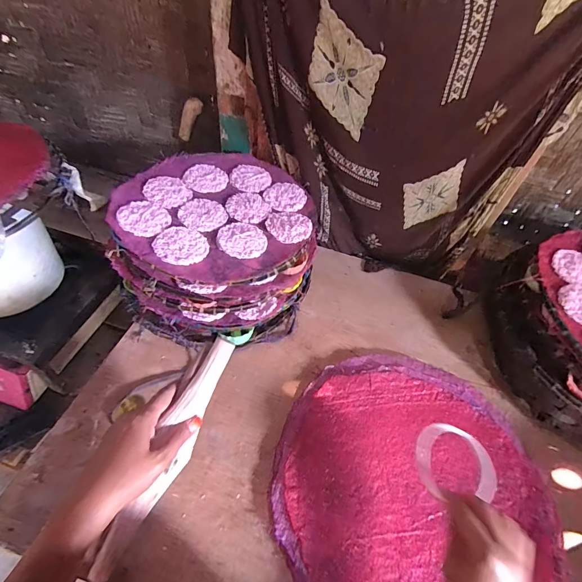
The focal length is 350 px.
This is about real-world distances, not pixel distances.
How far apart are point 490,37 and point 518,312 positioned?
1.362 feet

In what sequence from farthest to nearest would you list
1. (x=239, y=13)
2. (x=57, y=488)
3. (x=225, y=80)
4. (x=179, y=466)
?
1. (x=225, y=80)
2. (x=239, y=13)
3. (x=57, y=488)
4. (x=179, y=466)

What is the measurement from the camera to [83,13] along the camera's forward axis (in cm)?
74.9

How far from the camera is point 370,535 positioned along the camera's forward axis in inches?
17.53

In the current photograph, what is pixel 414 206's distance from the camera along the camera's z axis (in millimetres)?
671

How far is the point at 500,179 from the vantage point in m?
0.590

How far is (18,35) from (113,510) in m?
1.070

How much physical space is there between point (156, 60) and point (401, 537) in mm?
985

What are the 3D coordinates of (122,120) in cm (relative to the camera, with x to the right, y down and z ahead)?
(-44.2, -44.8, 91.5)

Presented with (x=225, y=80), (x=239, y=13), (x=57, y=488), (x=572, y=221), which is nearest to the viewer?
(x=57, y=488)

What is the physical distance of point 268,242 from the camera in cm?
59.3

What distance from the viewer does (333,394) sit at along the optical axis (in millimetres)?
551

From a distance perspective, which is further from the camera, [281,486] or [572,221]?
[572,221]

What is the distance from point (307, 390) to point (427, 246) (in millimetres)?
422

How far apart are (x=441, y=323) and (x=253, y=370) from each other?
1.239ft

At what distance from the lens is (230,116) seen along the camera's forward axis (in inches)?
27.97

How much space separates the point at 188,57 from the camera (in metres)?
0.732

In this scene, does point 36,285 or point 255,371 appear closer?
point 255,371

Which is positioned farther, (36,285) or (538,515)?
(36,285)

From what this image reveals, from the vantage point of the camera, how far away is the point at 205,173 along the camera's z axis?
0.683m

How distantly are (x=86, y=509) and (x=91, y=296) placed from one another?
493 mm

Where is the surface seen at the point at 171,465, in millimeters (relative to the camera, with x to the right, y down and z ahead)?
(-134, 197, 393)

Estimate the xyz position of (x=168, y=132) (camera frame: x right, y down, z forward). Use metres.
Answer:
(-0.323, -0.418, 0.916)
